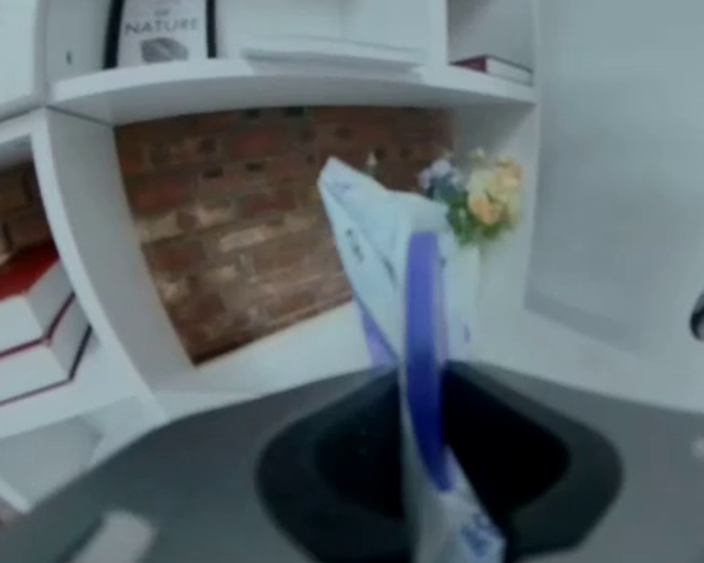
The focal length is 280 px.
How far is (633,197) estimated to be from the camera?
0.497 meters

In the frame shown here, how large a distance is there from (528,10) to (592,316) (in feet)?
3.052

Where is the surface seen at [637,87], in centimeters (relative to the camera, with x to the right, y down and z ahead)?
(69.6, -47.2, 36.3)

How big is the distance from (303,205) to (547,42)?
0.849 metres

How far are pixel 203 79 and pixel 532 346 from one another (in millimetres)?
688

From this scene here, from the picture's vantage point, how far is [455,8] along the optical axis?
1.418 ft

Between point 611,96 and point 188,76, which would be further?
point 611,96

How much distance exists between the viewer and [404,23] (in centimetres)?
28.1

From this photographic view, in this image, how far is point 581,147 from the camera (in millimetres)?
571

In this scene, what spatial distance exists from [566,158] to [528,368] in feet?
2.075

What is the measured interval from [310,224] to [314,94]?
0.985ft

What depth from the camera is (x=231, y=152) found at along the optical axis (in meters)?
0.485

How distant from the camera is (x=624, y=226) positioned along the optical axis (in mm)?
549

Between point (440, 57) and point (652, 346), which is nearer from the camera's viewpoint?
point (440, 57)

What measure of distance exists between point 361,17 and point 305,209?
15.08 inches

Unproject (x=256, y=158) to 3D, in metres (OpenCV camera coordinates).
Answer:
(-0.189, -0.223, 0.508)

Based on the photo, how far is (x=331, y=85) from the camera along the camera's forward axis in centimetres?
27.8

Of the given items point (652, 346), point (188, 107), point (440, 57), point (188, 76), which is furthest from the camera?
point (652, 346)

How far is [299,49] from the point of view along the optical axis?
0.635 ft

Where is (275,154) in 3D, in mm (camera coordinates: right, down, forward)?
(-158, -237, 521)

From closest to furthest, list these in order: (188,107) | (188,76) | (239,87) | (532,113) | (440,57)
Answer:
(188,76) → (239,87) → (440,57) → (188,107) → (532,113)

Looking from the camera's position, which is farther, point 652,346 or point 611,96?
point 652,346

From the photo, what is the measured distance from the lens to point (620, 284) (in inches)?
24.33
